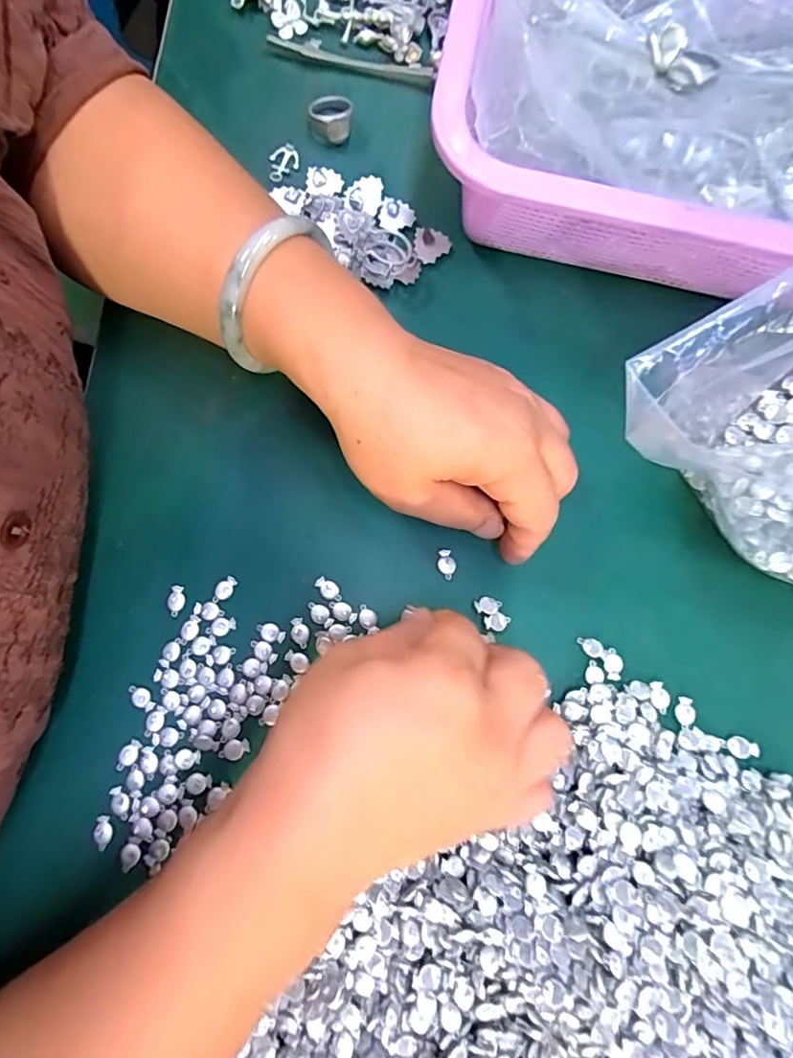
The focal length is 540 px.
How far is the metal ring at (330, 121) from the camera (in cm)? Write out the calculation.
Edge pixels: (333, 95), (333, 146)
True size ≈ 2.8 cm
Size in the image = 146 - 95 = 51 px
Depth = focal length × true size / size in the image = 540 × 2.8 / 51 = 29.6 cm
